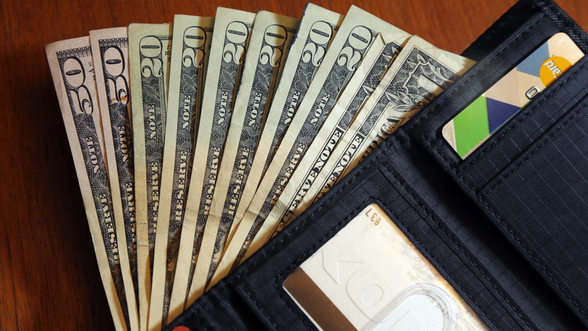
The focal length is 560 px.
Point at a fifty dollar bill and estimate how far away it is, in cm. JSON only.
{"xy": [118, 135], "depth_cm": 27.1}
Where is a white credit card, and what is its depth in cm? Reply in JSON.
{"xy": [377, 283], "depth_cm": 24.2}
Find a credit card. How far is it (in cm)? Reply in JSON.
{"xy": [511, 94], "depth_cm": 24.9}
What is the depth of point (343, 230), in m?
0.244
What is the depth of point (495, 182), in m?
0.241
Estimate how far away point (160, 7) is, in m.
0.298
